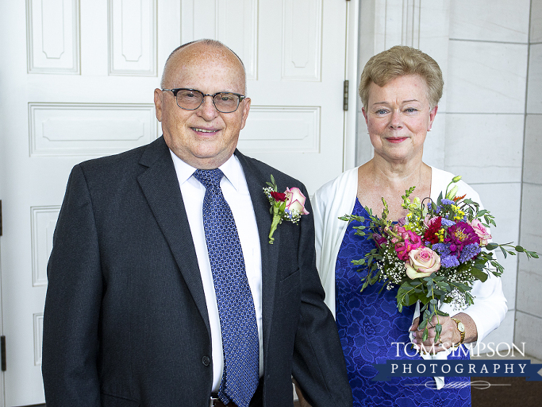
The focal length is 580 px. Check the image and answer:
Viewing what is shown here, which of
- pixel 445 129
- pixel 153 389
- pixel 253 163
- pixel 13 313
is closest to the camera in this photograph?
pixel 153 389

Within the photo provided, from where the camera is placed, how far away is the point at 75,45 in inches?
134

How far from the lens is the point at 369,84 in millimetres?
2271

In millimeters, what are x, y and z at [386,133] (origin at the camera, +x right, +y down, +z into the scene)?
(440, -263, 2204)

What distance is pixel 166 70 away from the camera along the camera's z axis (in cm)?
185

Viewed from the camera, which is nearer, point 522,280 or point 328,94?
point 328,94

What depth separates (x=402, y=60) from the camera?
2160 mm

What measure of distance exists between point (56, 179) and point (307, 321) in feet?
6.72

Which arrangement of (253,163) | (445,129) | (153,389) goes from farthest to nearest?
1. (445,129)
2. (253,163)
3. (153,389)

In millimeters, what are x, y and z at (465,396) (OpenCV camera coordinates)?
(742, 735, 2215)

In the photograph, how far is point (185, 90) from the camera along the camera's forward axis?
179 cm

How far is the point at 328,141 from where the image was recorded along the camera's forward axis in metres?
4.03

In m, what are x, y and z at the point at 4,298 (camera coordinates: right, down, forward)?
(-1.56, 0.55, 3.41)

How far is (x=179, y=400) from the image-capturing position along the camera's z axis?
1712mm

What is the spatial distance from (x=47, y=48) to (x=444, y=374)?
2.72 meters

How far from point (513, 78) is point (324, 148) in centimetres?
174

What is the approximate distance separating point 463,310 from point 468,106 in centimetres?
263

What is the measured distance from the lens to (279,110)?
389 centimetres

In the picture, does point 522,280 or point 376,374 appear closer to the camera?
point 376,374

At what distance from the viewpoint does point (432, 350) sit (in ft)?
6.79

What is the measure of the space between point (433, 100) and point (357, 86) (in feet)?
5.84

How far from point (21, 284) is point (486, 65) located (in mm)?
3620

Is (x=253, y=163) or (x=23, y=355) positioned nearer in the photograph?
(x=253, y=163)
